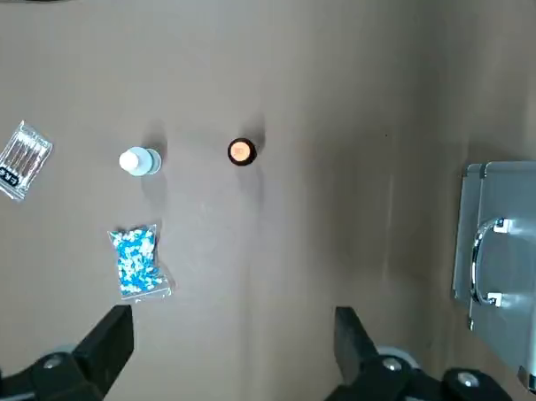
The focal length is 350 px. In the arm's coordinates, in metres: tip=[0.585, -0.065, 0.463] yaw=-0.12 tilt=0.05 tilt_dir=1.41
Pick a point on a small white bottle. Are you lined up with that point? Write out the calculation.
Small white bottle: at (139, 160)
Spot straight below the gripper: (253, 209)
Offset right in the picture ≈ -0.174 m
Offset up in the picture ≈ 0.084 m
Picture right, in the arm's axes = (cos(yaw), sin(yaw)) = (cos(-0.12), sin(-0.12)) = (0.993, -0.120)
Picture up, in the arm's axes = (-sin(yaw), cos(yaw)) = (0.120, 0.993)
Move = offset right × picture right + offset up × picture up = -0.174 × (0.993, -0.120) + 0.084 × (0.120, 0.993) = (-0.163, 0.104) m
Target = tip + move = (0.585, -0.065) + (-0.163, 0.104) = (0.422, 0.039) m
Distance to move = √((-0.163)² + 0.104²) = 0.193 m
Lined up (within 0.02 m)? 0.193 ≥ 0.02, so no
